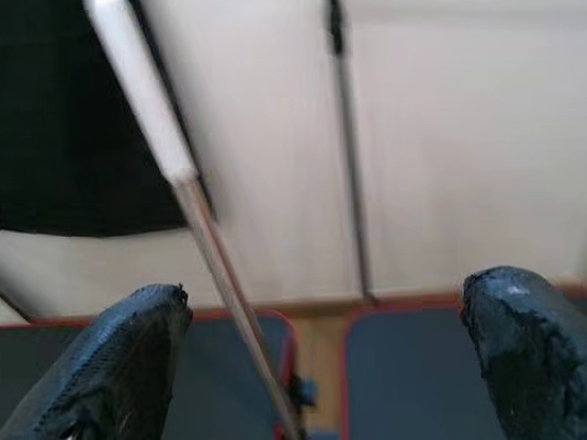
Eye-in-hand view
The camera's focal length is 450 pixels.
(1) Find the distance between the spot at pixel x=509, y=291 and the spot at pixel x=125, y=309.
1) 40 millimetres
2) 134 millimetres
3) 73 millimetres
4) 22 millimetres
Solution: 3
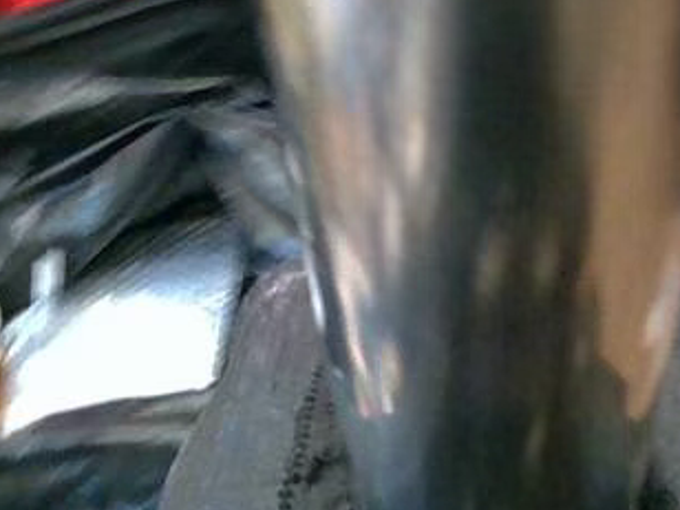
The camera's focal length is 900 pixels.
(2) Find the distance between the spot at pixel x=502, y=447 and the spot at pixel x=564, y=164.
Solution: 20 millimetres
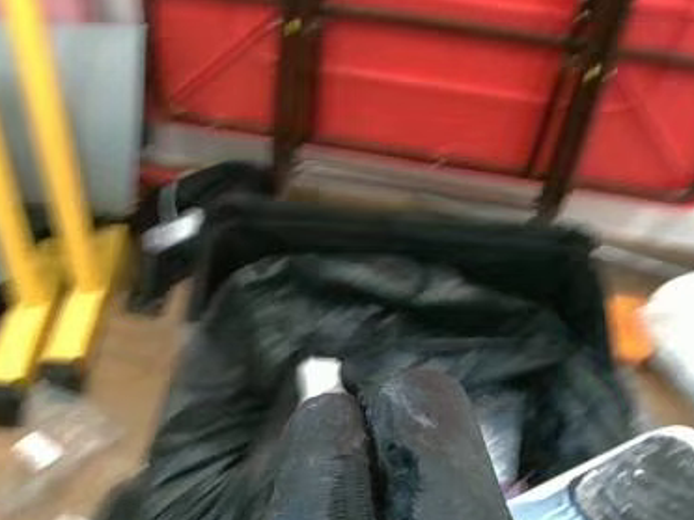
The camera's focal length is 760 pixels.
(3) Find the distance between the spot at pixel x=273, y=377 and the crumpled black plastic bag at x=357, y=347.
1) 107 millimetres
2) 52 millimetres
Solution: 1
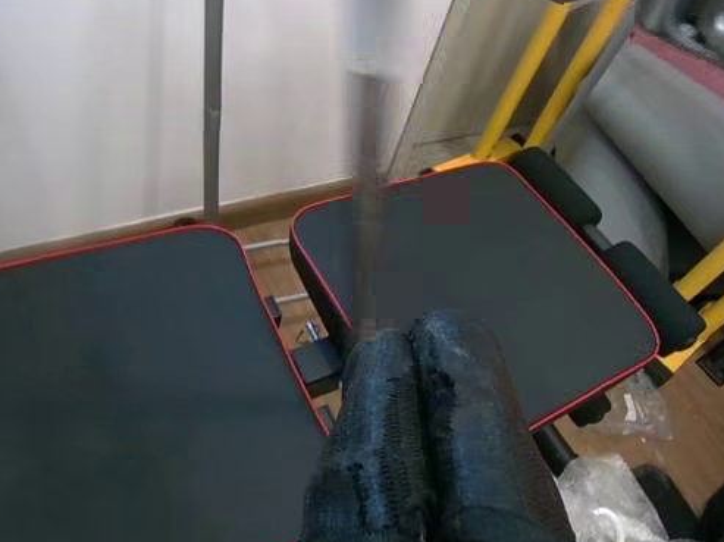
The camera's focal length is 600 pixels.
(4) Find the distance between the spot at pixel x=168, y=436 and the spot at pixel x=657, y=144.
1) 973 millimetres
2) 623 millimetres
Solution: 1
